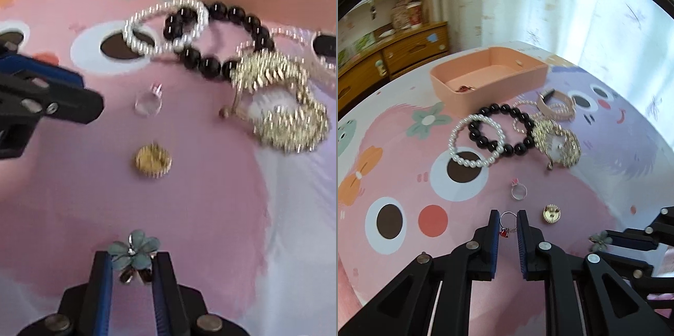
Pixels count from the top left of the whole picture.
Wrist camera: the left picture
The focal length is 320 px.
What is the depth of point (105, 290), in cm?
9.5
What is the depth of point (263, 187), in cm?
16.2
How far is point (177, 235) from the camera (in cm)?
15.3
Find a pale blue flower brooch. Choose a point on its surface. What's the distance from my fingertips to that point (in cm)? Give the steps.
Where the fingertips would meet: pixel (134, 265), depth ≈ 12.9 cm
Pale blue flower brooch: pixel (134, 254), depth ≈ 12.5 cm
Forward = object depth − fingertip depth = 12.5 − 12.9 = -0.4 cm
Right of the fingertips ≈ 0.0 cm
Down from the fingertips ≈ -0.6 cm
Straight-line distance = √(forward² + right² + down²) = √((-0.4)² + 0.0² + (-0.6)²) = 0.7 cm
